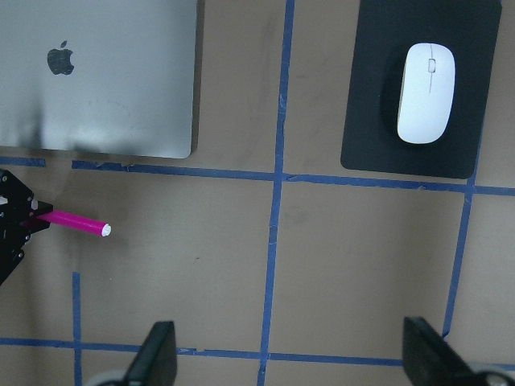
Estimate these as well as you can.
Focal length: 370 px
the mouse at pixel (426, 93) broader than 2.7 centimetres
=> yes
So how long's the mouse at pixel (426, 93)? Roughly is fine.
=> The true length of the mouse at pixel (426, 93), not its pixel size, is 11 centimetres.
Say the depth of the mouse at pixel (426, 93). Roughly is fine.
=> Measured from the camera, the mouse at pixel (426, 93) is 42 centimetres away.
